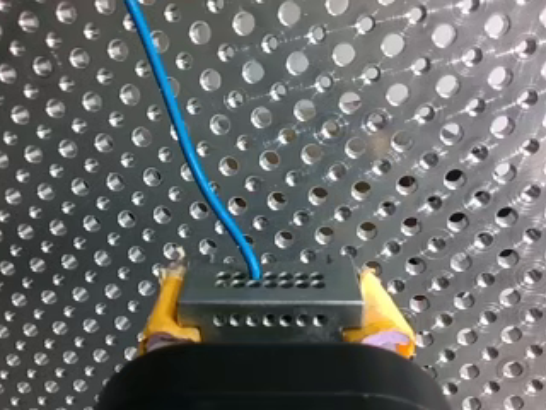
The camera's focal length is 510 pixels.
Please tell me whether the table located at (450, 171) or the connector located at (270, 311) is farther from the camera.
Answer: the table
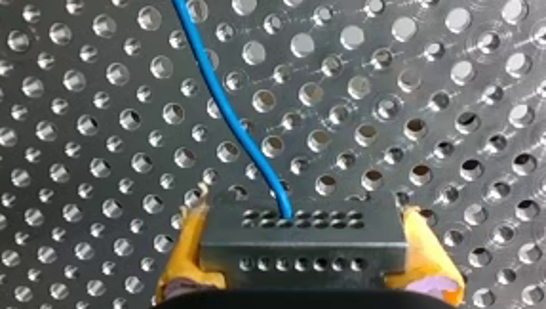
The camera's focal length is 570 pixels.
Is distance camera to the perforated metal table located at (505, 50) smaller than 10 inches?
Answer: yep
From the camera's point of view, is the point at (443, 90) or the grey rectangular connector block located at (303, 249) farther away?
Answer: the point at (443, 90)
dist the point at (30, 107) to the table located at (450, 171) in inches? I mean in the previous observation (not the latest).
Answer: approx. 8.0 inches
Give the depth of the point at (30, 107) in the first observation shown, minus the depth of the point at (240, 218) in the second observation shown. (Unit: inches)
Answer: 5.2 inches
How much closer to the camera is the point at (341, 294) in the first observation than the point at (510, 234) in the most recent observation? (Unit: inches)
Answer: 4.9 inches
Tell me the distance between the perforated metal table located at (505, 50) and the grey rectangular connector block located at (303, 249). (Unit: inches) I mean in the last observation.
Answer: approx. 5.6 inches
